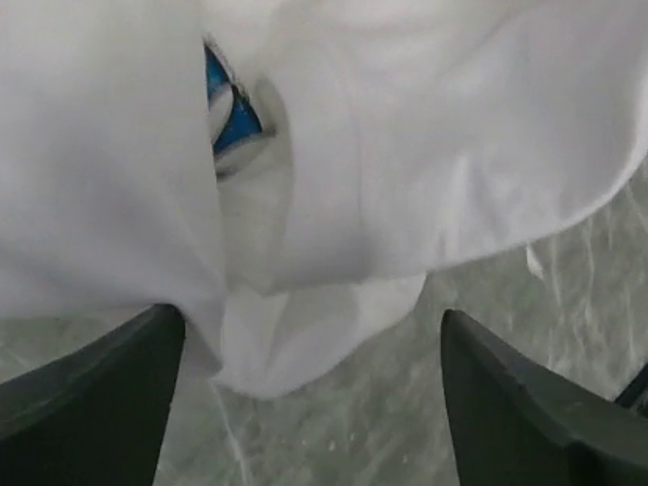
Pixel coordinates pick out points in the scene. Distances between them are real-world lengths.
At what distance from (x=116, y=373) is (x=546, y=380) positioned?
72 mm

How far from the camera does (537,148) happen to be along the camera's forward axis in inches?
6.73

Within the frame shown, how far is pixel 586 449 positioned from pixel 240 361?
0.18m

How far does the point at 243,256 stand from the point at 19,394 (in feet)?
0.41

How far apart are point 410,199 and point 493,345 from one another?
0.07 metres

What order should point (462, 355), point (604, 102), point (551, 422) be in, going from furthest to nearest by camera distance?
point (604, 102)
point (462, 355)
point (551, 422)

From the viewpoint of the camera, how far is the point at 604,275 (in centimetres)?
36.1

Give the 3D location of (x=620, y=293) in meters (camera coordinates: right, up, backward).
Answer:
(0.181, -0.031, -0.369)

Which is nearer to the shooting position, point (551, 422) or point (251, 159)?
point (551, 422)

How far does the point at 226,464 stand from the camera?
0.28 metres

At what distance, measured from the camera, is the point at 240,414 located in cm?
27.6

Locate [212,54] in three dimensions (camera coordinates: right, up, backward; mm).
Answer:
(-40, 68, -221)

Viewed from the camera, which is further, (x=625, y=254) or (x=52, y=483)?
(x=625, y=254)

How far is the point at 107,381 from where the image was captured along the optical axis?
102 millimetres

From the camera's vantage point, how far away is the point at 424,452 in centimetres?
32.0

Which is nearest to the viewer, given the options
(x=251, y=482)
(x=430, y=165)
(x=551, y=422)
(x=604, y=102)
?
(x=551, y=422)

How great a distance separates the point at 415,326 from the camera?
30.9cm

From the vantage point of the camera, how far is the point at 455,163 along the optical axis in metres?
0.18

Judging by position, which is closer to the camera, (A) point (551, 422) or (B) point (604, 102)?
(A) point (551, 422)

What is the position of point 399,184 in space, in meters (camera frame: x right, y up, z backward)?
(0.022, 0.017, -0.179)

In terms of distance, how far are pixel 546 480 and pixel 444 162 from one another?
11.6cm

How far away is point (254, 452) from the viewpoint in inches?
11.05

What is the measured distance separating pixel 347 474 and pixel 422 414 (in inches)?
1.94
